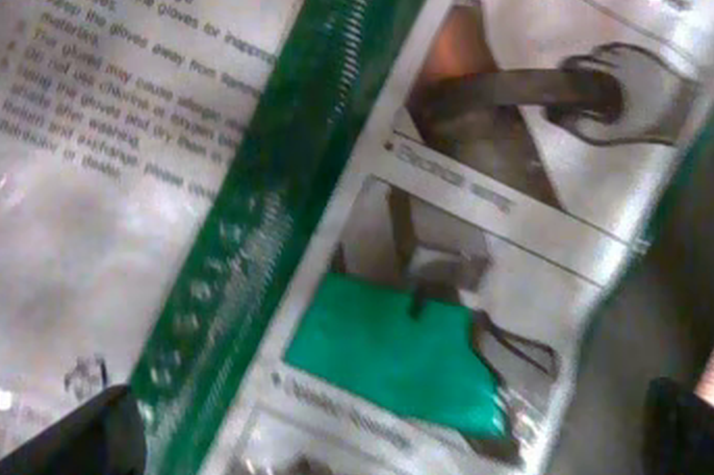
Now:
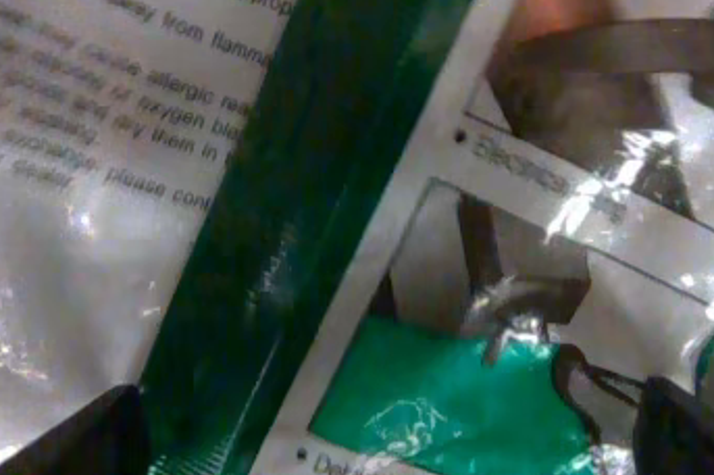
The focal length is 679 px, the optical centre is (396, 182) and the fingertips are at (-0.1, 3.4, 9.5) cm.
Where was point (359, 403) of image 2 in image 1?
[321, 340]
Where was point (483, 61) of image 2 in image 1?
[404, 95]
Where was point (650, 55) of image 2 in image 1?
[518, 92]
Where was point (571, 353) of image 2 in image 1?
[479, 315]
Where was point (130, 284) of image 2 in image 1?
[156, 248]
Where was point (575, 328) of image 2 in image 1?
[481, 295]
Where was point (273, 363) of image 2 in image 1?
[257, 308]
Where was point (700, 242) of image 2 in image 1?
[573, 229]
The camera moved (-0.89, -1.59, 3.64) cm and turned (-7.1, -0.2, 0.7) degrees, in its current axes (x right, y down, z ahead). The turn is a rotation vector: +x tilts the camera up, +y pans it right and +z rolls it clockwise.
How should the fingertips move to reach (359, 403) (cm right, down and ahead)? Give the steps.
In image 1: (321, 340)
Lens distortion: small
Corrected for the turn = (321, 340) rotated by (7.1, 0.2, -0.7) degrees = (326, 254)
Parallax in y = 254 − 403 = -149 px
Pixels from centre = 254 − 182 = 72 px
Depth = (focal length × move down − pixels from centre × move ahead) / parallax = (679 × (-1.59) − 72 × 3.64) / (-149) = (-1079.61 − 262.08) / (-149) = -1341.69 / (-149) = 9.0 cm
Right of the camera = (x − centre x) × depth / focal length = (359 − 396) × 9.0 / 679 = -0.5 cm
Down from the camera = (y − centre y) × depth / focal length = (403 − 182) × 9.0 / 679 = 2.9 cm
Offset = (right, down, depth) − fingertips = (-0.5, 2.9, 9.0) − (-0.1, 3.4, 9.5) = (-0.4, -0.5, -0.5) cm
Between the fingers? yes
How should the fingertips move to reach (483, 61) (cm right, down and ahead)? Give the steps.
In image 1: (404, 95)
Lens distortion: small
Corrected for the turn = (404, 95) rotated by (7.1, 0.2, -0.7) degrees = (405, 8)
Parallax in x = 405 − 483 = -78 px
Pixels from centre = 405 − 396 = 9 px
Depth = (focal length × move right − pixels from centre × move ahead) / parallax = (679 × (-0.89) − 9 × 3.64) / (-78) = (-604.31 − 32.76) / (-78) = -637.07 / (-78) = 8.2 cm
Right of the camera = (x − centre x) × depth / focal length = (483 − 396) × 8.2 / 679 = 1.1 cm
Down from the camera = (y − centre y) × depth / focal length = (61 − 182) × 8.2 / 679 = -1.5 cm
Offset = (right, down, depth) − fingertips = (1.1, -1.5, 8.2) − (-0.1, 3.4, 9.5) = (1.2, -4.9, -1.3) cm
Between the fingers? no
